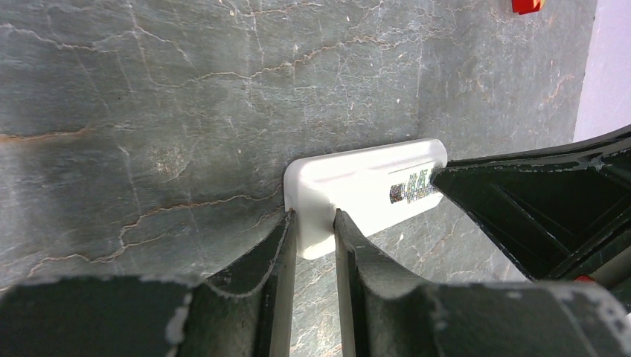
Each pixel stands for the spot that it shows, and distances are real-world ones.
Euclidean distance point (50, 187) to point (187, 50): 2.5 inches
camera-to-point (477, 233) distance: 13.1 inches
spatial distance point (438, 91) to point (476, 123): 3.1 inches
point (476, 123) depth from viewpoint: 11.5 inches
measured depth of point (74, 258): 4.0 inches
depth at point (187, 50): 4.6 inches
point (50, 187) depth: 3.7 inches
